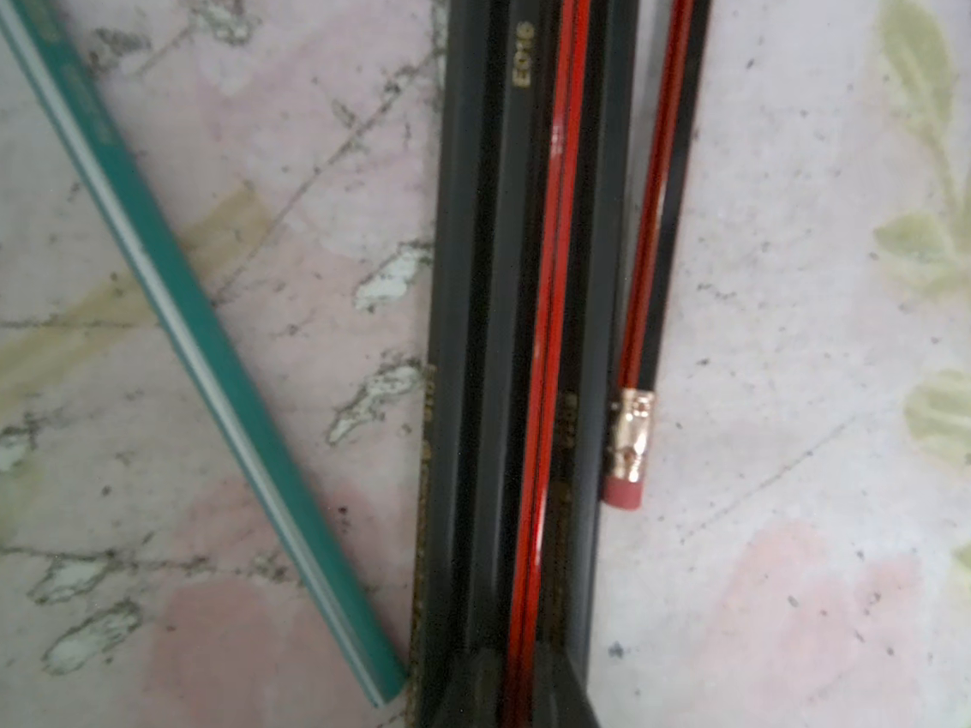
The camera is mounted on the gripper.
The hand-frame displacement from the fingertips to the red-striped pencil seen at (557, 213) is 0.01 metres right, 0.07 metres up and 0.03 metres forward.
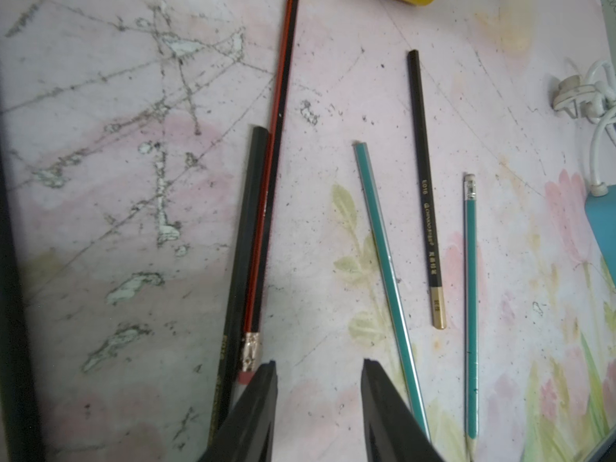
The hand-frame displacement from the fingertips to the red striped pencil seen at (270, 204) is 0.02 metres left, 0.04 metres up and 0.05 metres forward.
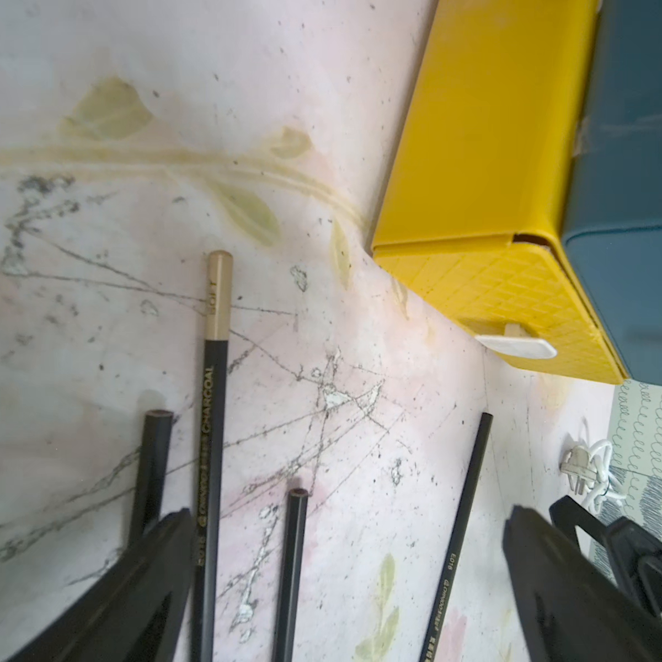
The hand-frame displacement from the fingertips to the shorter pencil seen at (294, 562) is 0.02 metres left, 0.05 metres down and 0.03 metres forward.
